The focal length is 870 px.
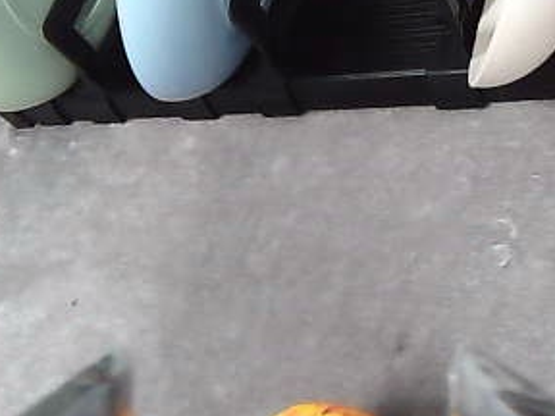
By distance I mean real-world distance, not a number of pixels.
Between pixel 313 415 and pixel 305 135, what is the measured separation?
7.13 inches

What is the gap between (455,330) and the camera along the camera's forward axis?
0.342m

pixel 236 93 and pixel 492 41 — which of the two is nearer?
pixel 492 41

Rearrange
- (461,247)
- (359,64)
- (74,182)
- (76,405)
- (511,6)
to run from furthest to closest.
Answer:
(74,182) > (359,64) > (461,247) > (511,6) > (76,405)

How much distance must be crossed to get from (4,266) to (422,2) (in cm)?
27.3

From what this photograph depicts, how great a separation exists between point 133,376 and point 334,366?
0.344 feet

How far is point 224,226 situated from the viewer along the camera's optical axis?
1.410ft

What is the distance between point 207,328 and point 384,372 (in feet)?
0.310

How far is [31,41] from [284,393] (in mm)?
230

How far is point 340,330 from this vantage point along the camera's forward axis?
1.208 feet

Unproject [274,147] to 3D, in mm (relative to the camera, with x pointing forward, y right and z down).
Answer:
(440, -1, -31)

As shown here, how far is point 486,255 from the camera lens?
13.82 inches

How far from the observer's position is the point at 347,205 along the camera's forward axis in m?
0.399

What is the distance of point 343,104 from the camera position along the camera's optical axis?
1.394ft

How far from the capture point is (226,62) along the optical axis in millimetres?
412

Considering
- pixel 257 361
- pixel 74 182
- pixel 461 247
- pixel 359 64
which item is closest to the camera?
pixel 461 247

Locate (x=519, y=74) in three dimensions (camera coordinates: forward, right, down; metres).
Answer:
(0.318, 0.089, -0.049)

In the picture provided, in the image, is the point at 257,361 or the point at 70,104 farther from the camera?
the point at 70,104

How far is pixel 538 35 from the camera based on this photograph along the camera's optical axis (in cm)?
29.5

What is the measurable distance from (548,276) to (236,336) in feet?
0.462

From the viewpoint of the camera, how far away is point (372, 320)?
0.363m

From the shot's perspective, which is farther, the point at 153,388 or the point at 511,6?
the point at 153,388

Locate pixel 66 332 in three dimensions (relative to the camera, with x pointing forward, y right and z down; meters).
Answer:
(0.448, -0.108, 0.064)
